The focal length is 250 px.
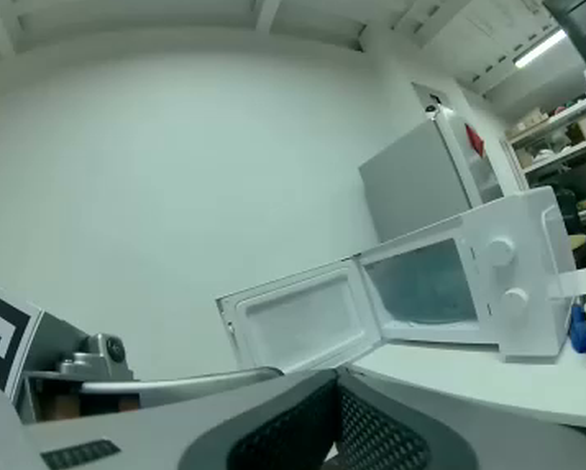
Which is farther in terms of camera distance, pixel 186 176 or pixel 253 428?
pixel 186 176

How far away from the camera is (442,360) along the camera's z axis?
380 millimetres

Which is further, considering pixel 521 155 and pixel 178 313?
pixel 521 155

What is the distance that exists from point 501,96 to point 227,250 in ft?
12.417

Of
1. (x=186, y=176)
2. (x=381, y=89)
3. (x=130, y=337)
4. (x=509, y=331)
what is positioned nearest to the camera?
(x=509, y=331)

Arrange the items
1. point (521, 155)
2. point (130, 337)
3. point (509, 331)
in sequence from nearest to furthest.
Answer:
point (509, 331)
point (130, 337)
point (521, 155)

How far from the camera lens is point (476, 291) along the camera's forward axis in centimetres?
35.5

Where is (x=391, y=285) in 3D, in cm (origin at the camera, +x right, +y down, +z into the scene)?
(27.4, 14.1, 64.9)

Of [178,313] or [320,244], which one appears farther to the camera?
[320,244]

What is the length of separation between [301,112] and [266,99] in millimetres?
220

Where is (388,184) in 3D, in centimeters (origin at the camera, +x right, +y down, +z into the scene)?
(47.9, -26.3, 119.6)

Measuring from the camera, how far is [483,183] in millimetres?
852

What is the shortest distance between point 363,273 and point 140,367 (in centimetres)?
91.7

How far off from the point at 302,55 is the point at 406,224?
4.933 ft

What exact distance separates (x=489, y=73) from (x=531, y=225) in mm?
3752

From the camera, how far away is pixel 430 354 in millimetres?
425

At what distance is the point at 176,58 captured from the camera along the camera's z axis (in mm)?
1341

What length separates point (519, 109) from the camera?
7.727 ft

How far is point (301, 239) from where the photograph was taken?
120.1 cm

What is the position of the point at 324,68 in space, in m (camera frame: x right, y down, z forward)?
(0.190, -1.262, 1.695)

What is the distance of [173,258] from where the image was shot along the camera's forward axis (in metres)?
1.020

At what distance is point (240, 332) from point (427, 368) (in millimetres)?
384

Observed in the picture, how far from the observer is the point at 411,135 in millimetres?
1041
